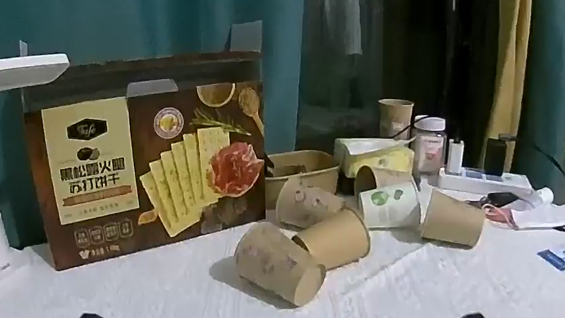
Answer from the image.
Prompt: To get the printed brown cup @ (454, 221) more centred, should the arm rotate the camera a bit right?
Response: yes

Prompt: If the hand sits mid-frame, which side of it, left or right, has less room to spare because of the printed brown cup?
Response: right

